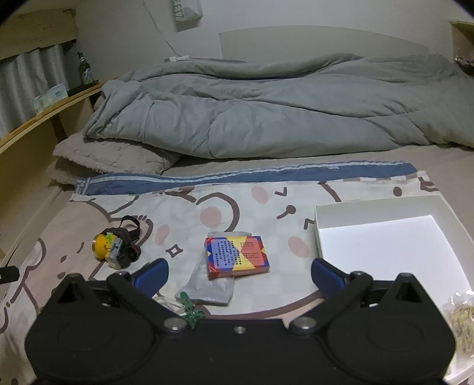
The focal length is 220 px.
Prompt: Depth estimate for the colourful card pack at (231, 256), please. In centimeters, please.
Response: 31.5

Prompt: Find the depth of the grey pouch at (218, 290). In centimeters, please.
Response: 29.4

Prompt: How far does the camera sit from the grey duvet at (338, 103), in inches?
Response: 21.5

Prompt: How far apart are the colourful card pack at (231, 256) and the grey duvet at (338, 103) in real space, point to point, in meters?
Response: 0.525

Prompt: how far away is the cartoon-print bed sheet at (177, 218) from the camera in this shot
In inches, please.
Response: 17.1

